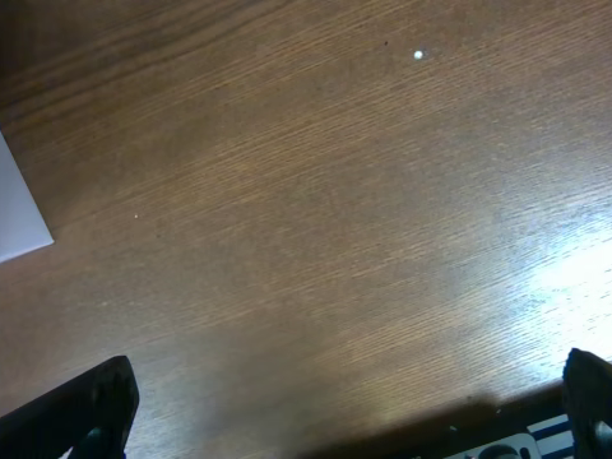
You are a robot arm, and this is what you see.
Input: What's the depth to point <283, 293> (cm)? No need to be exact.
Output: Approx. 30 cm.
Input: How much distance separates the camera from point <422, 372> (cm)? No need to be exact.
Output: Approx. 30 cm.
Input: Depth estimate for point <184, 186>, please. Report lengths in cm. No need to be exact.
Output: Approx. 29 cm.
